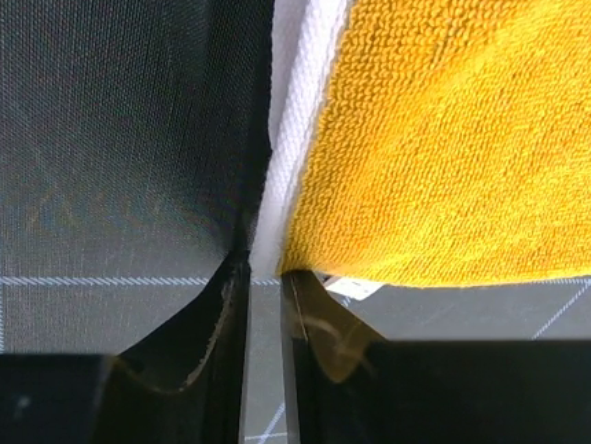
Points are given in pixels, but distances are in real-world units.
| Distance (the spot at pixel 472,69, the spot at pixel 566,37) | 0.02m |
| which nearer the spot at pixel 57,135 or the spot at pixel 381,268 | the spot at pixel 57,135 |
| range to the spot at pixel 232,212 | 0.14m |
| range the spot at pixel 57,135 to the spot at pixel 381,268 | 0.09m |
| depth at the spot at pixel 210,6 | 0.10m |
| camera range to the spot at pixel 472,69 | 0.11m |
